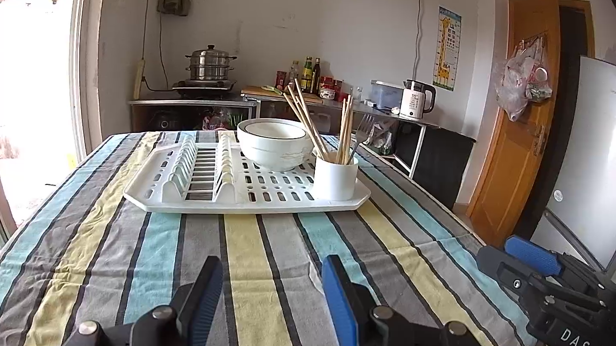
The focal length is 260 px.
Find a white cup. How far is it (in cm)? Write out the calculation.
Location: (335, 180)
Opposite edges: (314, 176), (355, 180)
Span in the image = √((355 − 314)² + (180 − 176)²) = 41 px
Actual span ≈ 6.5 cm
Distance from the camera = focal length × actual span / span in the image = 260 × 6.5 / 41 = 41.2 cm
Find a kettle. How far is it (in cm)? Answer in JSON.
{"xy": [415, 90], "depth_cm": 128.2}
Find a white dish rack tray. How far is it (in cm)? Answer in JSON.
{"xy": [209, 190], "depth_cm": 39.8}
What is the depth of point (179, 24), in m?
1.469
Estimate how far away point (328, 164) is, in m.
0.379
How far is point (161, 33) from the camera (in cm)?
147.7
